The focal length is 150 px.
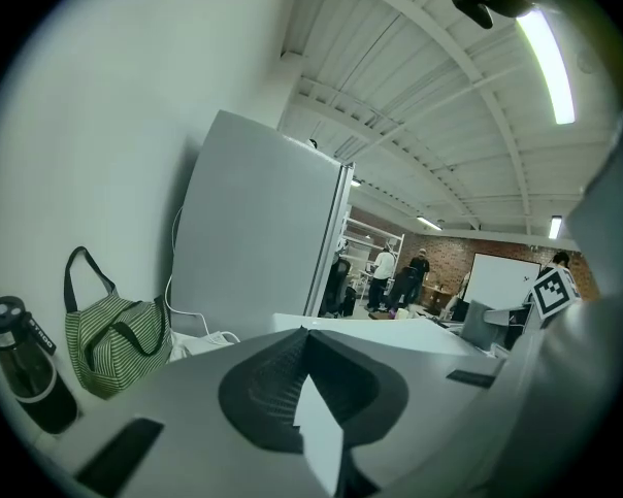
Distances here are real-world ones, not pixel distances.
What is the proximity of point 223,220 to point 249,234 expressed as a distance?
9.6 centimetres

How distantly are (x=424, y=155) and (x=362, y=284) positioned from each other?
326.4cm

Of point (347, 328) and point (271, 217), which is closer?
point (347, 328)

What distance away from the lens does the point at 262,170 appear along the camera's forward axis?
0.475 meters

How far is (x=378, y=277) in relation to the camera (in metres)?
3.226

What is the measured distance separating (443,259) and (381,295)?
304.5 centimetres

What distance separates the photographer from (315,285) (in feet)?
2.073

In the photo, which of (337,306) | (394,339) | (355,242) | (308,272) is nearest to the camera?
(394,339)

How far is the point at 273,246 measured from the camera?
0.540 m

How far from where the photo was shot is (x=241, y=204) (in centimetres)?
46.8

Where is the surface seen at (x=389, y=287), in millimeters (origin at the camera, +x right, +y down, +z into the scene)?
(1733, 854, 3202)

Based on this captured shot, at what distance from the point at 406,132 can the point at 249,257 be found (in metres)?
2.761

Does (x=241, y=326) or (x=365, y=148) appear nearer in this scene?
(x=241, y=326)

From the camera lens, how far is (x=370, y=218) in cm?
441.0

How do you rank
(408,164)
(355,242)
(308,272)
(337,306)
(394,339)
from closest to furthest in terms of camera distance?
1. (394,339)
2. (308,272)
3. (337,306)
4. (408,164)
5. (355,242)

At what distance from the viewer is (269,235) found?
52.6cm

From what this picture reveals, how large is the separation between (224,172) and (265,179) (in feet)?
0.448

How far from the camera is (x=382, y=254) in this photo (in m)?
3.302

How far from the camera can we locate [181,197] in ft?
1.778

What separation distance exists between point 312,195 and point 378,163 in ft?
10.231

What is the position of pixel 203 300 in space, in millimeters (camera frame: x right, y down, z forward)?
(-373, 180, 461)

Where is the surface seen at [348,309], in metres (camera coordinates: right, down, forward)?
(0.516, 0.859, 2.076)
